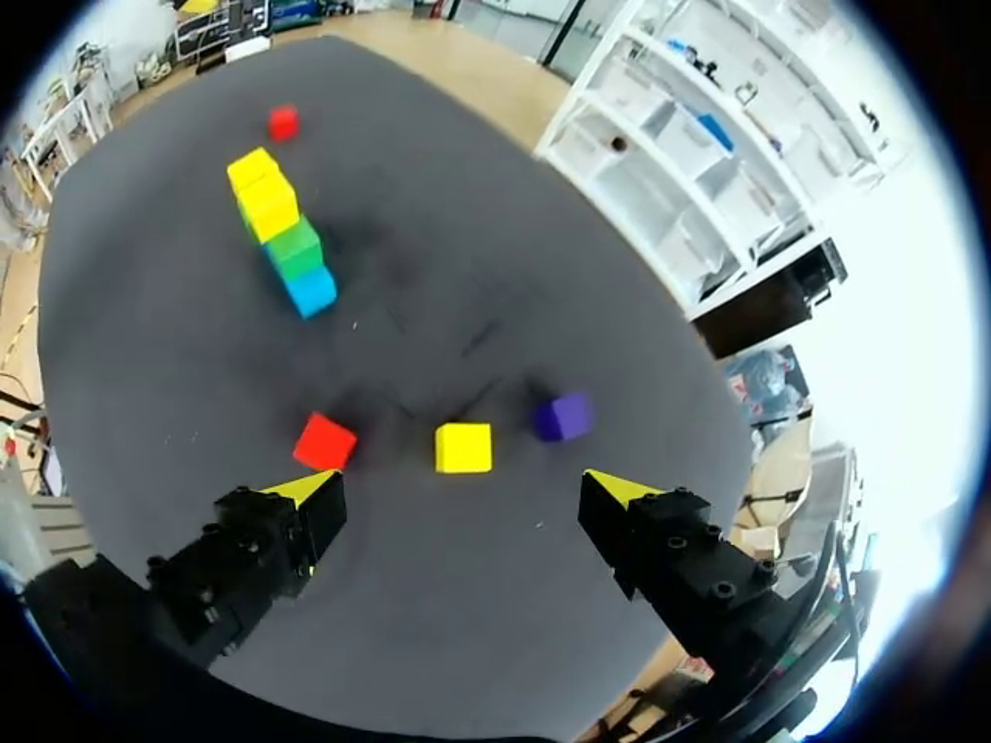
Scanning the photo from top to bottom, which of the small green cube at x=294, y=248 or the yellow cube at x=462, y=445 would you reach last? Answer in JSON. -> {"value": "the yellow cube"}
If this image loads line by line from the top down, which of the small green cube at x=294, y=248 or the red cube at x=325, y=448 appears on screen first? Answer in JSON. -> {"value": "the small green cube"}
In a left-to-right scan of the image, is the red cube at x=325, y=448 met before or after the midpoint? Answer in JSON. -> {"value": "before"}
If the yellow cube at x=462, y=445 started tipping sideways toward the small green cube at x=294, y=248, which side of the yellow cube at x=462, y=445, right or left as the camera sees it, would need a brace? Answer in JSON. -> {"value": "left"}
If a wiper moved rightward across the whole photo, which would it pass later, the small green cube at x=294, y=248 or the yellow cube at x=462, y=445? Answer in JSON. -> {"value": "the yellow cube"}
